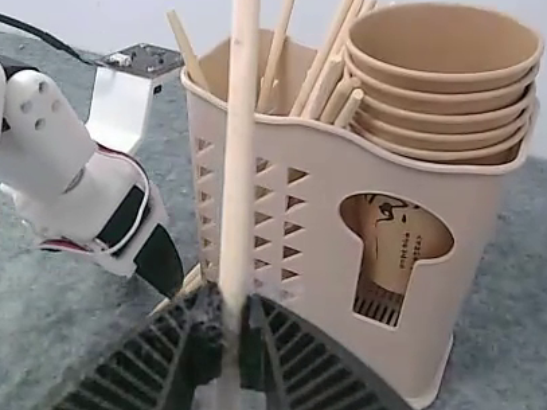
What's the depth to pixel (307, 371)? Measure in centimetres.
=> 10.2 cm
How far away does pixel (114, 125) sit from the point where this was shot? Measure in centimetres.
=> 34.8 cm
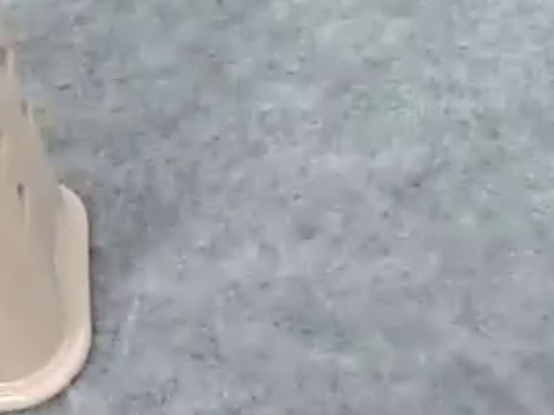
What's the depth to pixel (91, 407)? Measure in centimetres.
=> 20.6 cm
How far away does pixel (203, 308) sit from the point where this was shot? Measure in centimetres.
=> 22.0 cm
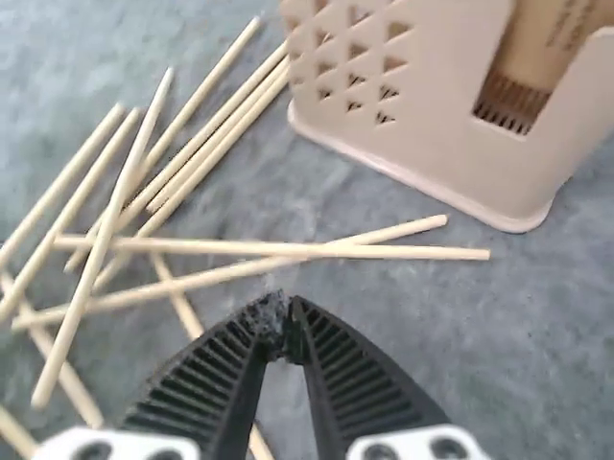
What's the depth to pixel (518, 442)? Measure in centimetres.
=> 16.3 cm
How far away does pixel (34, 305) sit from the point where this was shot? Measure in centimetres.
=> 20.0 cm
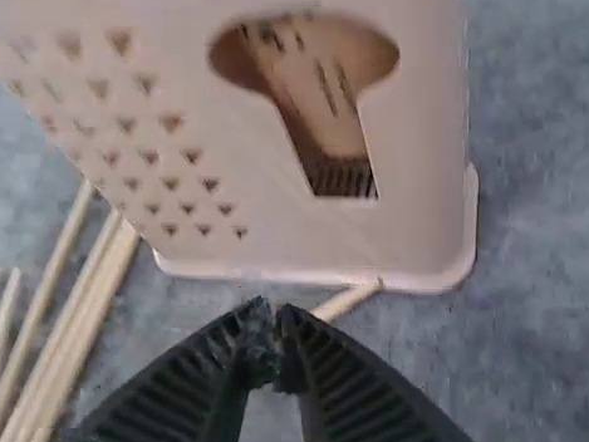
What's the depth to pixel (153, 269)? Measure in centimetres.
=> 25.8 cm
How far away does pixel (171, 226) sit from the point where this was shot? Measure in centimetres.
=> 23.4 cm
